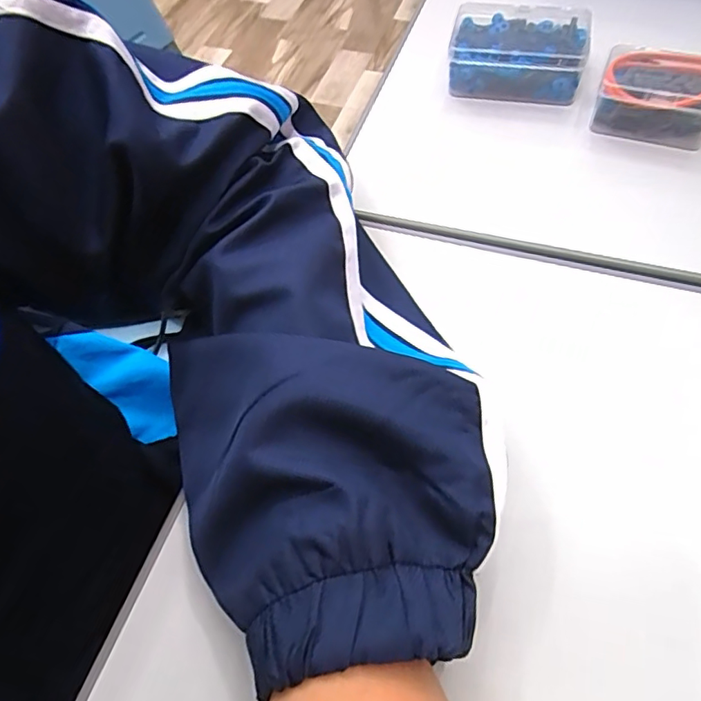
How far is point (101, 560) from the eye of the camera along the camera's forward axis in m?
0.337

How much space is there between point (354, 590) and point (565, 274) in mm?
212

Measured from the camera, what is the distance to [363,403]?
199 millimetres

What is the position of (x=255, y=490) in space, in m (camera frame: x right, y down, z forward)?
(-0.034, 0.051, 0.197)

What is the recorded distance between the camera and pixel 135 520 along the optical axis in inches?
13.97

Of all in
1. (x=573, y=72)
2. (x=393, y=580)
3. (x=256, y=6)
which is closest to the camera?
(x=393, y=580)

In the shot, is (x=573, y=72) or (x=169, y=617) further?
(x=573, y=72)

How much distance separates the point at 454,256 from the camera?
31.7cm

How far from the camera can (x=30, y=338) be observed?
279mm

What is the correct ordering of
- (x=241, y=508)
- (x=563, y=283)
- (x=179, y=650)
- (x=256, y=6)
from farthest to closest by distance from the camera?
(x=256, y=6) > (x=563, y=283) > (x=179, y=650) > (x=241, y=508)

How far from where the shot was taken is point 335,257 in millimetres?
247

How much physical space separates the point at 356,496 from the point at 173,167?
5.97 inches

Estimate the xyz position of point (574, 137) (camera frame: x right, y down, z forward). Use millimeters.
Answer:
(148, -141, 339)

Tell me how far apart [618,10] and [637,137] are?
0.557ft

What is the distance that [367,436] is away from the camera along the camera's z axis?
7.88 inches

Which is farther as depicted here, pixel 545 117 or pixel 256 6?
pixel 256 6

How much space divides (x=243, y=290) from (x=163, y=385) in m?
0.228

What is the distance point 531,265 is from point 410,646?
214 mm

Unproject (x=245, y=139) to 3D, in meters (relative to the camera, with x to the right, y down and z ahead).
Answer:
(-0.050, -0.101, 0.251)

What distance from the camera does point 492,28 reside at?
0.362 meters

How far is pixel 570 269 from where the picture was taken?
0.296 metres

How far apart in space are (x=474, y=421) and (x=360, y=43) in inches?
82.73
